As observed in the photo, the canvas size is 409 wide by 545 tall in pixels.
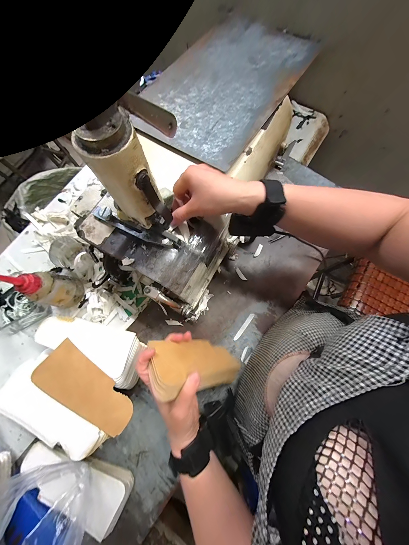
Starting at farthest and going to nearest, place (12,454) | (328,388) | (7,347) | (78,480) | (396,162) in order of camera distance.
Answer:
(396,162) > (7,347) > (12,454) > (78,480) > (328,388)

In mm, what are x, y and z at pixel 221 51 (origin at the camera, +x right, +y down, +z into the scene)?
(37, -483, 413)

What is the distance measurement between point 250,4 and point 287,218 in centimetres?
70.9

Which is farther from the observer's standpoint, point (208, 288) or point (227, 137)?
point (208, 288)

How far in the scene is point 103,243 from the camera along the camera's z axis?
12.06 inches

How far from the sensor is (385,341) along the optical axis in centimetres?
15.9

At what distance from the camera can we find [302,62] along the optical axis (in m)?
0.392

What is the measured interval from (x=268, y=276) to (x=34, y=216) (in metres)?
0.584

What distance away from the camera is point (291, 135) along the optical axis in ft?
1.700

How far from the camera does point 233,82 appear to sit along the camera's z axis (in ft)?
1.269

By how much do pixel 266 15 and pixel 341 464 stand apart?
0.902m

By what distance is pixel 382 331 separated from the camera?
0.549 feet

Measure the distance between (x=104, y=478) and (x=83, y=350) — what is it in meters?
0.210

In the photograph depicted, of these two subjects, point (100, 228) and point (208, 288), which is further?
point (208, 288)

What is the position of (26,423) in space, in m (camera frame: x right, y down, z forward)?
(-0.278, 0.237, 0.296)

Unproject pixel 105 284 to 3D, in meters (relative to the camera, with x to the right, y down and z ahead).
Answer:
(-0.215, 0.026, 0.409)

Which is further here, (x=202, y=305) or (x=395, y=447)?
(x=202, y=305)

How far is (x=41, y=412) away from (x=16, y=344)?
0.560 ft

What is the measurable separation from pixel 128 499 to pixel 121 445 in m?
0.074

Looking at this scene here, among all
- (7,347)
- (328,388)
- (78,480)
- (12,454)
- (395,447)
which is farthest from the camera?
(7,347)

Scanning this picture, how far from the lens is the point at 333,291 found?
3.667ft

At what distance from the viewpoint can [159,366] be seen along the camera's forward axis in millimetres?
261

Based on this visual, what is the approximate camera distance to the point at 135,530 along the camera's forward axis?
12.70 inches
